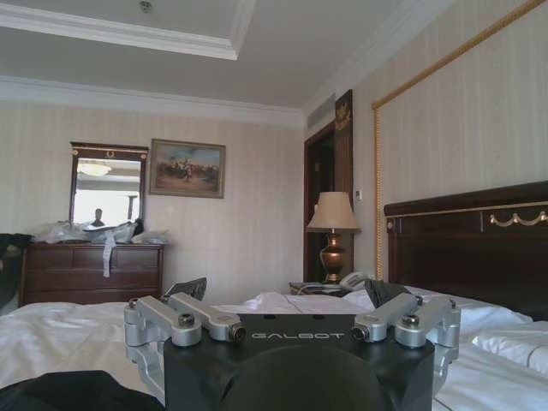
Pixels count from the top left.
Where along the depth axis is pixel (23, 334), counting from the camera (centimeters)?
approximately 116.8 centimeters
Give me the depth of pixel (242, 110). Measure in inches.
approximately 155.6 inches
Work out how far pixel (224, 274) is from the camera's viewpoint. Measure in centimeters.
approximately 375.9 centimeters
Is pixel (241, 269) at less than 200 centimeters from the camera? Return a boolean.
false
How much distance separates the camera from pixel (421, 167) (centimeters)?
approximately 206.7 centimeters
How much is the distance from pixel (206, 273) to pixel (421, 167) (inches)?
approximately 98.8 inches
